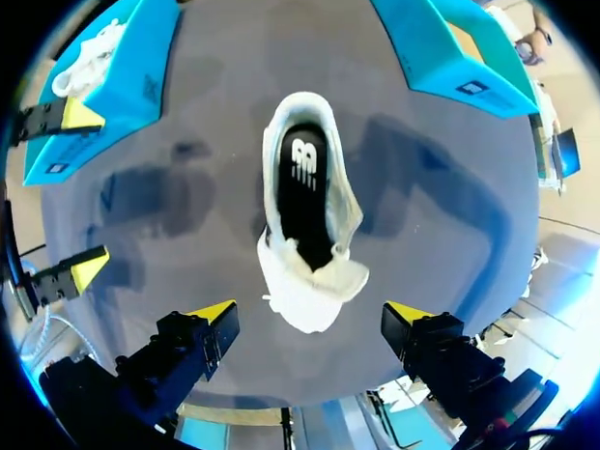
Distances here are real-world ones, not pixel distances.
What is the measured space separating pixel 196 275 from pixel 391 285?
0.316m

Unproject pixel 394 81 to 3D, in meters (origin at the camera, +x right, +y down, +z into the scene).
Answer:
(0.153, -0.243, 0.251)

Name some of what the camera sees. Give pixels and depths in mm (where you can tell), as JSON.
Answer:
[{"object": "black insole", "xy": [302, 192], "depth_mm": 234}, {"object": "shoe", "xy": [312, 283]}]

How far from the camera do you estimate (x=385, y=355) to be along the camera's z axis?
1.111 feet

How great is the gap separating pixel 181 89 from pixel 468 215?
0.562 m

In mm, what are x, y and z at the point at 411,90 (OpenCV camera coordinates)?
(187, -236, 255)

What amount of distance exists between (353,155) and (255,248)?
188 millimetres

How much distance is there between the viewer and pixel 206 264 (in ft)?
0.900

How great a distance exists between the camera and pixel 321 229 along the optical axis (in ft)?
0.796

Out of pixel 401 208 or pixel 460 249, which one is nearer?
pixel 401 208

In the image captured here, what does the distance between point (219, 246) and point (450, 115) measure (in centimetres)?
46.7

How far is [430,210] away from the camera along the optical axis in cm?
29.3

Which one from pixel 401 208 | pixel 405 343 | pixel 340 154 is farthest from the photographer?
pixel 401 208

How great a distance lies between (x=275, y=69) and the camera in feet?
0.771

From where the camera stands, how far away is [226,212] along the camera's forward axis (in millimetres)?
265

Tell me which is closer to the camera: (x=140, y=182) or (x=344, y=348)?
(x=140, y=182)

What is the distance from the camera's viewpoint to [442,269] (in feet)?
1.035

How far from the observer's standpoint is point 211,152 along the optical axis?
0.818ft
